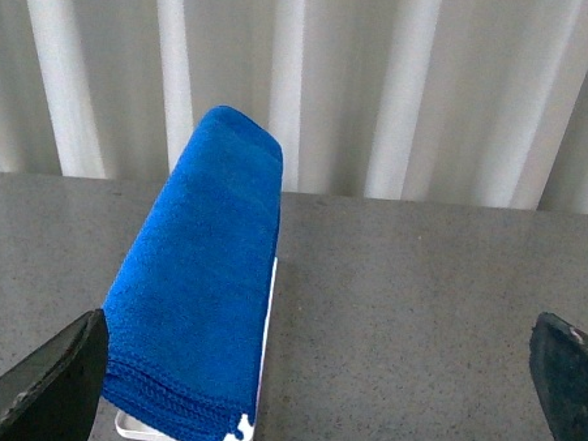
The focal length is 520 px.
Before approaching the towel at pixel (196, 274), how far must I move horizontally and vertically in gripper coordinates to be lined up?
left 2 inches, then down 5 inches

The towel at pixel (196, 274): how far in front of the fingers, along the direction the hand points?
8 inches

